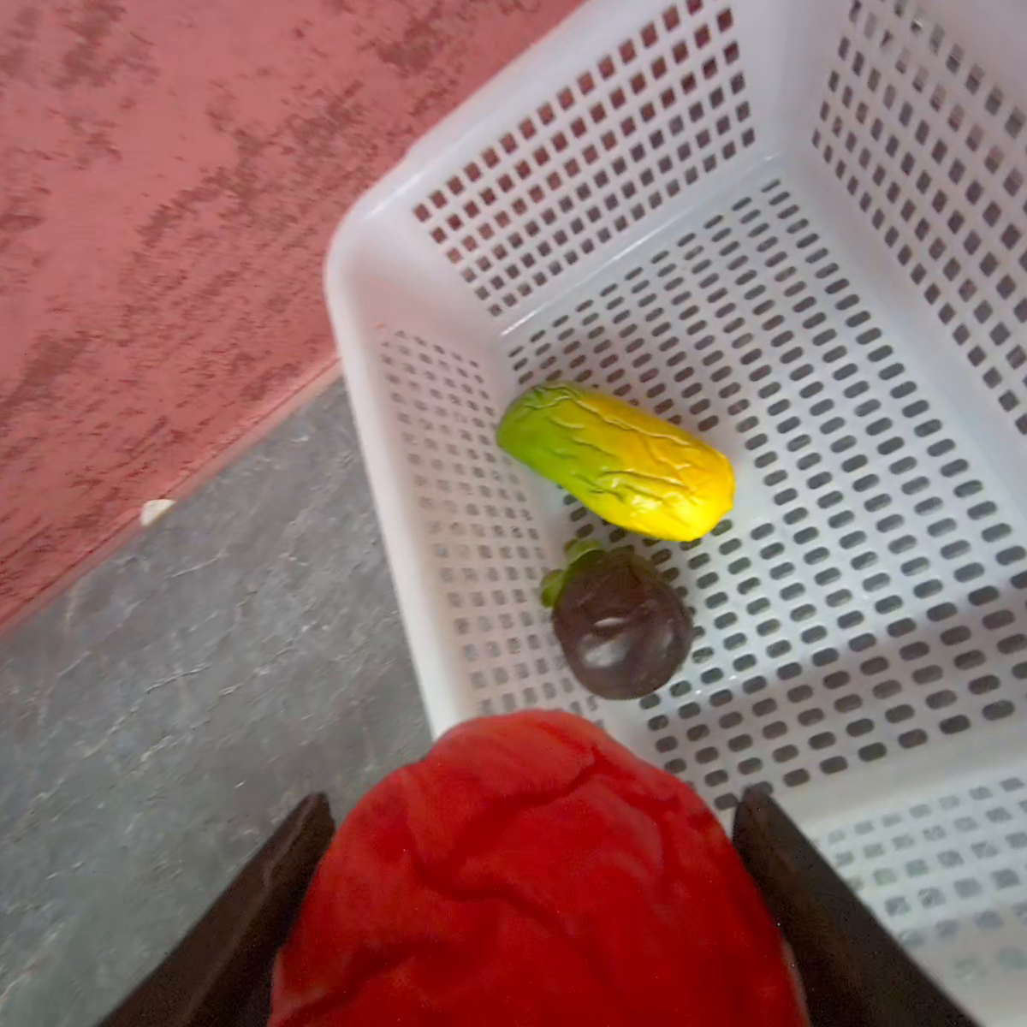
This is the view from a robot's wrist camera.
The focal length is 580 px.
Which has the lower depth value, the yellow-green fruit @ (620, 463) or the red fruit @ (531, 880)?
the red fruit
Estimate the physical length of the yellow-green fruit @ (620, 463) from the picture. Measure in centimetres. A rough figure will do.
11 centimeters
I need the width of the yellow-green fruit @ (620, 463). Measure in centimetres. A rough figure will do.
5 centimeters
